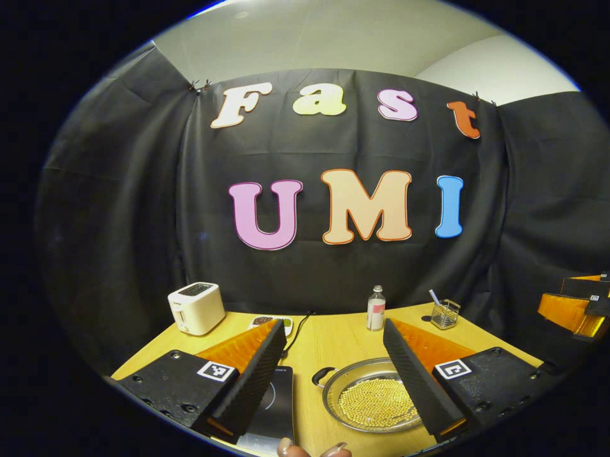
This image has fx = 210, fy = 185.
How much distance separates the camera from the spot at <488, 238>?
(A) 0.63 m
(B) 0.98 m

(A) 0.63 m

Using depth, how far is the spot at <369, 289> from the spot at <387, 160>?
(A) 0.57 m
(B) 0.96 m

(A) 0.57 m

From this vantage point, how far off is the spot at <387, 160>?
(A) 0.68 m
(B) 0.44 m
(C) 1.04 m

(A) 0.68 m

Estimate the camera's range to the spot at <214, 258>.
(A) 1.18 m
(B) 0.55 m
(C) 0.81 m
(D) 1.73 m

(C) 0.81 m

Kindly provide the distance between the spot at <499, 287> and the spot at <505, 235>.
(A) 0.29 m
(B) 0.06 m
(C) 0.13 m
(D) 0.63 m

(A) 0.29 m

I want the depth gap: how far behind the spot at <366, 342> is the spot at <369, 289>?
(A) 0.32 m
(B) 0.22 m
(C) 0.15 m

(B) 0.22 m

